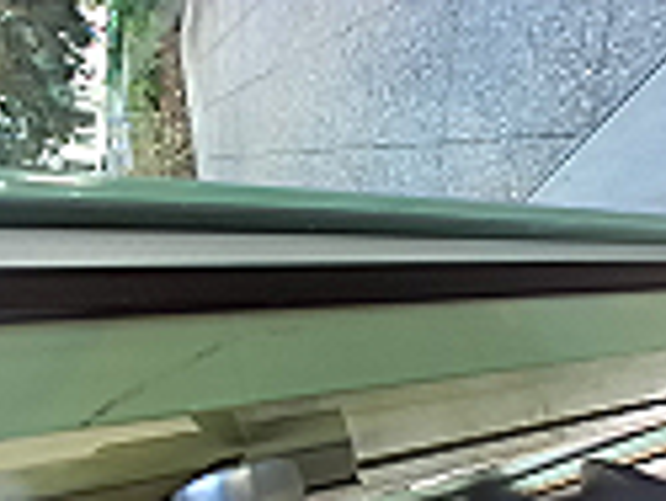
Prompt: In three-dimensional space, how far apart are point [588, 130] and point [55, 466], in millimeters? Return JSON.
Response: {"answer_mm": 1222}

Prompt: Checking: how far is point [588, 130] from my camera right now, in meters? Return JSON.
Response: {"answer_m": 1.100}

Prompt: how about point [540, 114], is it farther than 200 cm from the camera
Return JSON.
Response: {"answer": false}

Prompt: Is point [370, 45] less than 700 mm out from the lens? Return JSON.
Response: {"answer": false}

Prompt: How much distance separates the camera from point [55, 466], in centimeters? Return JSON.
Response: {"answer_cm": 14.4}

